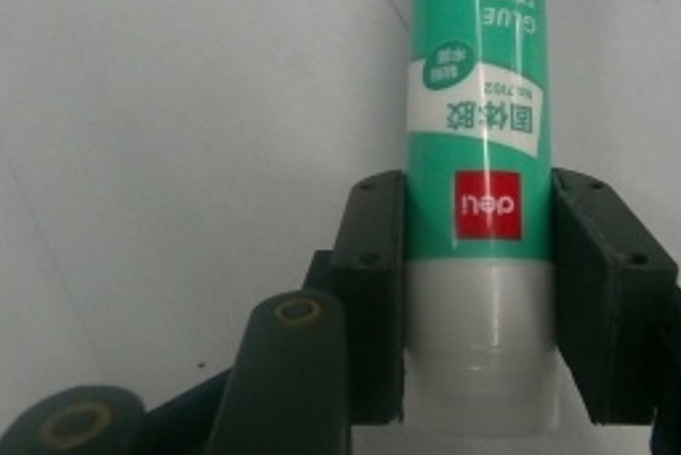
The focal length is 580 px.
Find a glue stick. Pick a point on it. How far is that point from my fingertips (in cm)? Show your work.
Where the fingertips would meet: at (470, 219), depth ≈ 11.2 cm
Glue stick: at (482, 392), depth ≈ 7.7 cm
Forward = object depth - fingertip depth = 7.7 - 11.2 = -3.5 cm
Right of the fingertips ≈ -0.1 cm
Down from the fingertips ≈ 2.1 cm
Straight-line distance = √(forward² + right² + down²) = √((-3.5)² + (-0.1)² + 2.1²) = 4.1 cm
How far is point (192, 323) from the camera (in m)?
0.120
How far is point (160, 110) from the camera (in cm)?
12.9
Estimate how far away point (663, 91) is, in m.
0.127
